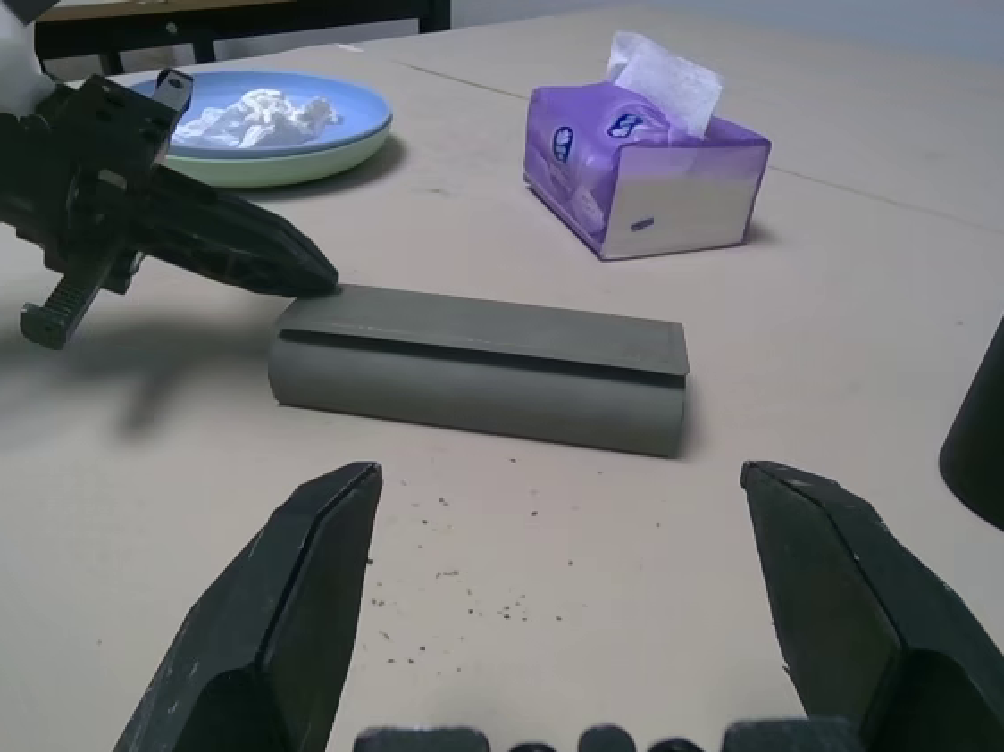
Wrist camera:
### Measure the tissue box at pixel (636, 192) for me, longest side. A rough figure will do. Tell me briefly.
Around 6 inches, longest side.

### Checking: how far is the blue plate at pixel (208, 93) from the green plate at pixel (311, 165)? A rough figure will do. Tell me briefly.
roughly 7 inches

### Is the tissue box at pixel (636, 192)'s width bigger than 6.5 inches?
Nope

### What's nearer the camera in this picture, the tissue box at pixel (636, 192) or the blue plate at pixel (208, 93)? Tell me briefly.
The tissue box, by the look of it.

